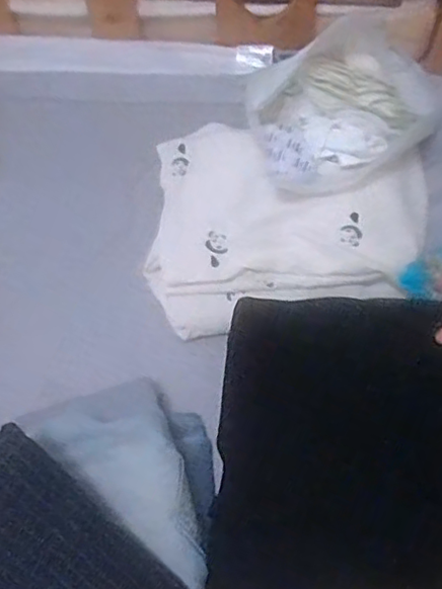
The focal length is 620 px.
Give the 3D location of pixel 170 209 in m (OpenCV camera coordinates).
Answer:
(-0.061, -0.100, 0.801)

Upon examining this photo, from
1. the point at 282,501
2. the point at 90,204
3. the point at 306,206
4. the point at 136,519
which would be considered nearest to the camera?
the point at 136,519

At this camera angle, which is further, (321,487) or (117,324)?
(117,324)

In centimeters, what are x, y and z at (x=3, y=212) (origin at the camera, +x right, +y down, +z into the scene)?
(-28.8, -10.4, 86.7)

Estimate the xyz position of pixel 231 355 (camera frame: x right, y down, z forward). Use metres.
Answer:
(0.012, 0.068, 0.666)

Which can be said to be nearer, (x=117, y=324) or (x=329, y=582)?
(x=329, y=582)

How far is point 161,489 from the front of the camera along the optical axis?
58.9 centimetres

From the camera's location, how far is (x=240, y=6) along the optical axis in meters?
0.901

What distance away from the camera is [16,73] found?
0.958m

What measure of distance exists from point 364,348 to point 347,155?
0.262 metres

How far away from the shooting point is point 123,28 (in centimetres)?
95.5

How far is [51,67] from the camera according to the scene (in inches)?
37.91

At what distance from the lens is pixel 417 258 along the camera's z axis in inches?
29.68

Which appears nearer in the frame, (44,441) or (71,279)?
(44,441)

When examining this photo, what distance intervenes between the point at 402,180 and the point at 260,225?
0.630 ft

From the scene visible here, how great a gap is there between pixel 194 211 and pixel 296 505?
378 millimetres

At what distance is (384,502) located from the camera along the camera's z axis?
2.104 ft

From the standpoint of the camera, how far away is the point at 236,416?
0.662 metres

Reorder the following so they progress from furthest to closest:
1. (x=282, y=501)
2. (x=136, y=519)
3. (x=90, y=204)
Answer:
(x=90, y=204) > (x=282, y=501) > (x=136, y=519)

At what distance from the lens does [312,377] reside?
0.666m

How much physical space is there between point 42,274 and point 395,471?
0.518m

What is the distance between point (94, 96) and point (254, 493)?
0.599 metres

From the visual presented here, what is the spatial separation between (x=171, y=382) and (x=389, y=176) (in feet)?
1.224
